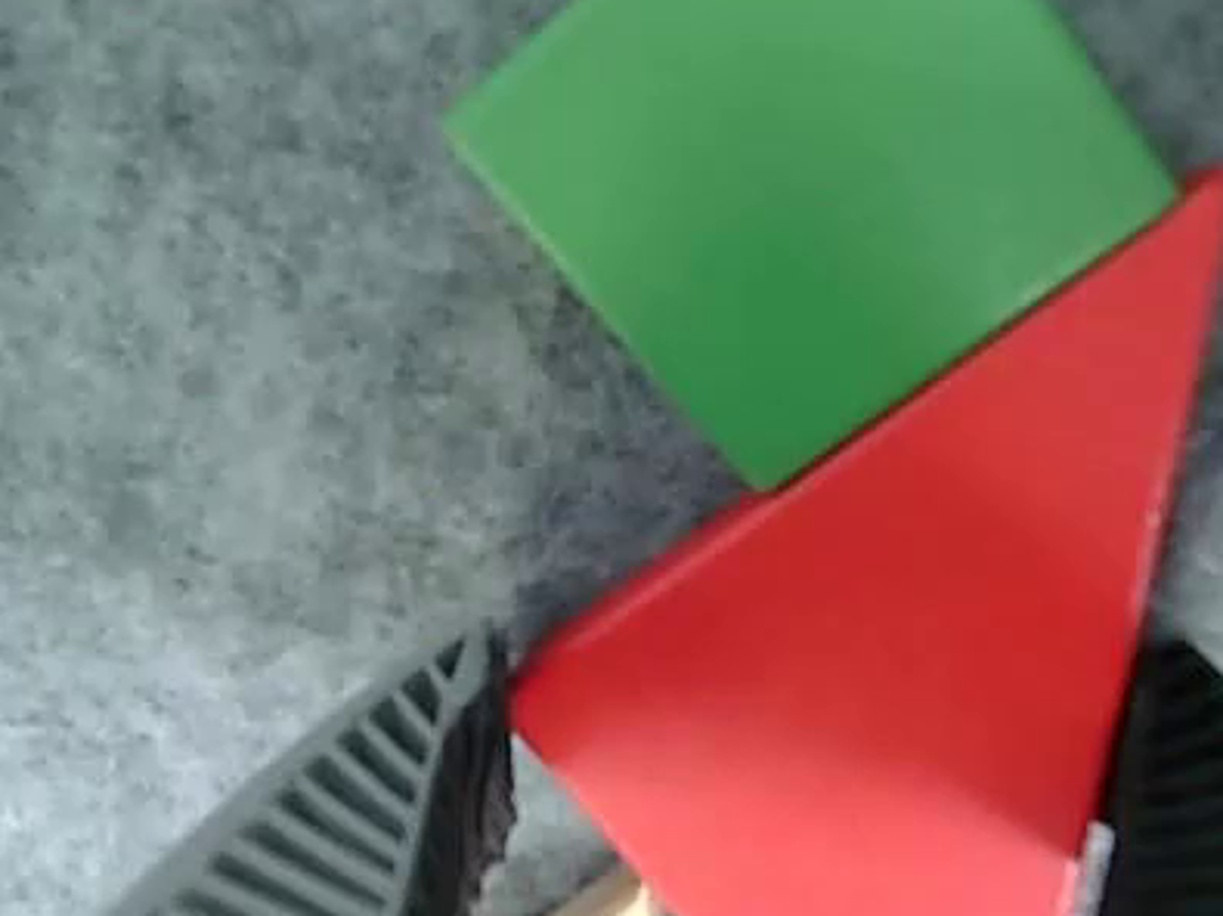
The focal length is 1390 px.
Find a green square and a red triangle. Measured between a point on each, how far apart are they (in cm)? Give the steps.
Green square: at (809, 140), depth ≈ 10.2 cm
Red triangle: at (837, 719), depth ≈ 12.0 cm
Offset across the image ≈ 4.5 cm
Depth offset = 12.0 - 10.2 = 1.8 cm
Distance = √(offset across the image² + depth offset²) = √(4.5² + 1.8²) = 4.8 cm
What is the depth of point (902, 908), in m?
0.127
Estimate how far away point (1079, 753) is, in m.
0.120
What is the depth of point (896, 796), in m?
0.123
